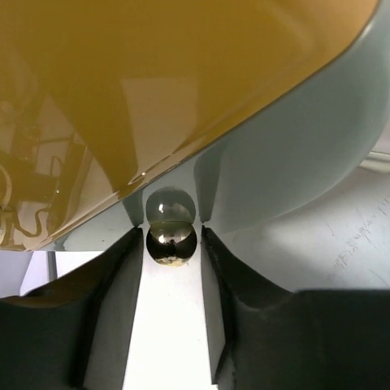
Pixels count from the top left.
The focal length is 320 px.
How far is the small knob at 171,231 from where the picture was taken?
Maybe 0.133 metres.
